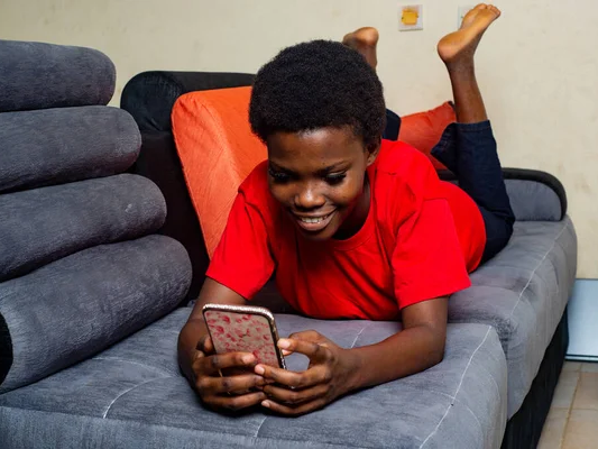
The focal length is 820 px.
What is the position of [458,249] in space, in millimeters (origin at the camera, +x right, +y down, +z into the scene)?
(276, 44, 1417)

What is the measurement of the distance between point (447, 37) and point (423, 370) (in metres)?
1.17

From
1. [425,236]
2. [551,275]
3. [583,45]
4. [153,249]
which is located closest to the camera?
[425,236]

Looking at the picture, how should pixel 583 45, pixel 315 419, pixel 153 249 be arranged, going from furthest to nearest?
pixel 583 45, pixel 153 249, pixel 315 419

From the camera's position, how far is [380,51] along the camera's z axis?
2849 mm

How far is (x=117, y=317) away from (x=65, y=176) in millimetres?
279

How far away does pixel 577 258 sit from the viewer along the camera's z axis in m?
2.70

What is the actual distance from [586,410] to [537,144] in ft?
3.07

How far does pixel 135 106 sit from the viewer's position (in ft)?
6.56

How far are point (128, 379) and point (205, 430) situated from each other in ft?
0.81

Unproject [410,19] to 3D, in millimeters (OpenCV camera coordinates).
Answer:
(376, -692, 2772)

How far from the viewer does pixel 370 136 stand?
4.34 ft

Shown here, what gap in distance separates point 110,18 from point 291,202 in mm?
2136

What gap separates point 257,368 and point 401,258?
414 mm

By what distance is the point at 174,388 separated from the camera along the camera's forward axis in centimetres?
127

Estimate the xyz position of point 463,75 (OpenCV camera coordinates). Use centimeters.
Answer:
(44, -40, 218)

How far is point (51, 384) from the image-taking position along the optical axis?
129 cm

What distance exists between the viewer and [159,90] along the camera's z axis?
78.4 inches

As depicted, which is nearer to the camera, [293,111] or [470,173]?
[293,111]

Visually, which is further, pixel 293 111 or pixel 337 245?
pixel 337 245

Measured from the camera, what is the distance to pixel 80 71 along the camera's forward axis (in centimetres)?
161

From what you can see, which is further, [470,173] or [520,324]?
[470,173]

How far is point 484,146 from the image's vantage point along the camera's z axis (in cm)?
214
